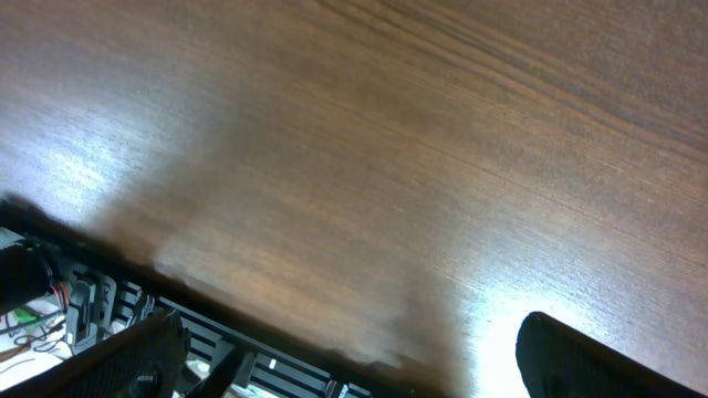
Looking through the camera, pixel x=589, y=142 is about 296mm away.
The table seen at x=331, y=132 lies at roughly 331mm from the camera.
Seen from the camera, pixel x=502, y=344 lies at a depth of 355mm.
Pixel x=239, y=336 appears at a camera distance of 385mm.
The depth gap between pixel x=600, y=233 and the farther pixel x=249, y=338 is 71mm.
